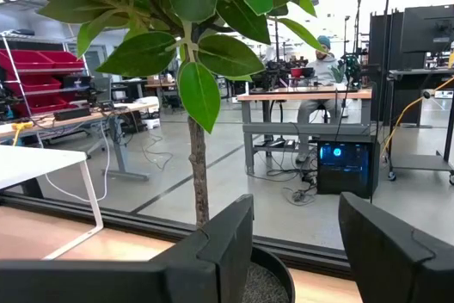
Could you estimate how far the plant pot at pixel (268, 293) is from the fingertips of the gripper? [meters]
approx. 0.145 meters
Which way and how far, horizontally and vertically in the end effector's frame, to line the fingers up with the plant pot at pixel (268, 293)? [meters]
left by 0.010 meters; down by 0.125 meters
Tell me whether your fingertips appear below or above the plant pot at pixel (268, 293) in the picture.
above
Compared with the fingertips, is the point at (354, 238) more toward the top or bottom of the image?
bottom
